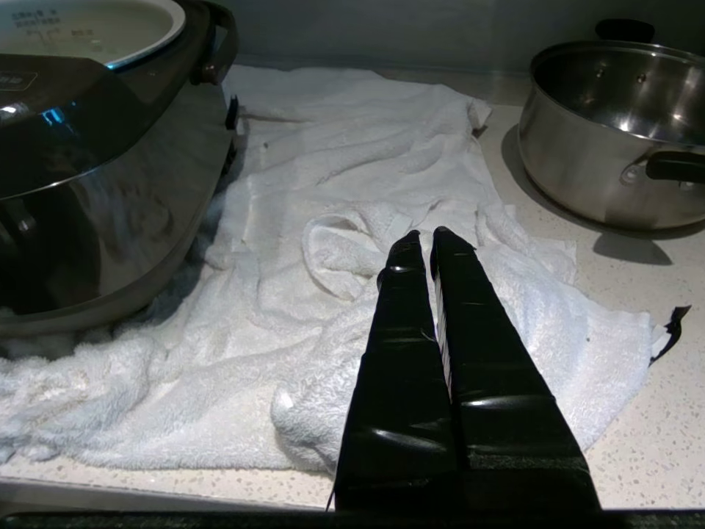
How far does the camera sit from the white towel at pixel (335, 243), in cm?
43.1 cm
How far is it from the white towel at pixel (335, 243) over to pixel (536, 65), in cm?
30.7 cm
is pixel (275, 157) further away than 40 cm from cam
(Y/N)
Y
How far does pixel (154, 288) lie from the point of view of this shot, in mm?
372 mm
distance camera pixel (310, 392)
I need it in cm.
27.3 cm
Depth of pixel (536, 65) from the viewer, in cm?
51.0 cm
